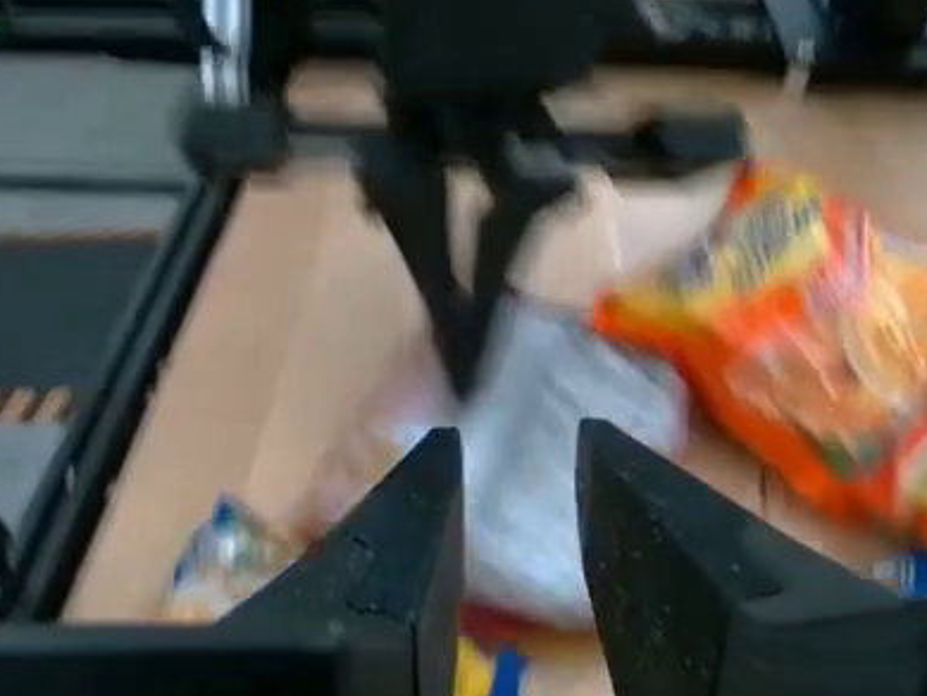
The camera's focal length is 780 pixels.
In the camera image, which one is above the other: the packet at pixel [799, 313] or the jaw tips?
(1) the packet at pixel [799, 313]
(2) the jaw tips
1
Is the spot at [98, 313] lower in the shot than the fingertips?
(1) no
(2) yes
1
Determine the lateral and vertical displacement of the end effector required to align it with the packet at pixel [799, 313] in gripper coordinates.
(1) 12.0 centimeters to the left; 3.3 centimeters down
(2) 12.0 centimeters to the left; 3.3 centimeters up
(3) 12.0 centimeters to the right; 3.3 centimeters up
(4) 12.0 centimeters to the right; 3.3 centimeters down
4
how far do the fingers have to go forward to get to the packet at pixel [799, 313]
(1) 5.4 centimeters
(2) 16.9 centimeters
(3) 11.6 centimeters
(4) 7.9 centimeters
2
